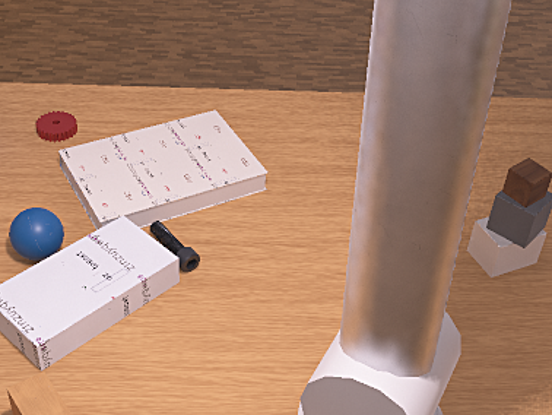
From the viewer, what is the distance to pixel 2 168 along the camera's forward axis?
1.050 metres

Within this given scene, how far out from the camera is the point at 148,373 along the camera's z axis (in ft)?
2.721

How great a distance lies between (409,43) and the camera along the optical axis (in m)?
0.487

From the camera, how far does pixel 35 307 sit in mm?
835

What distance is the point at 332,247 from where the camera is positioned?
97.9 cm

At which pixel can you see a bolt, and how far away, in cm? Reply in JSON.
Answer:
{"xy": [175, 247], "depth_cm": 93.7}

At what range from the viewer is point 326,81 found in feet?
9.628

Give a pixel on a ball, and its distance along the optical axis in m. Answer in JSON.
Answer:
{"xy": [37, 234], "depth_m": 0.898}

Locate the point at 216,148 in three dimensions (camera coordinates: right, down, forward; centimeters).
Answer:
(-7.2, -7.2, 106.2)

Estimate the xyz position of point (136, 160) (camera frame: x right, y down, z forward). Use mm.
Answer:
(-166, -56, 1035)

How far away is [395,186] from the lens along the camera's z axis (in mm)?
550

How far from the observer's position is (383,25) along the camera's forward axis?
0.498 meters
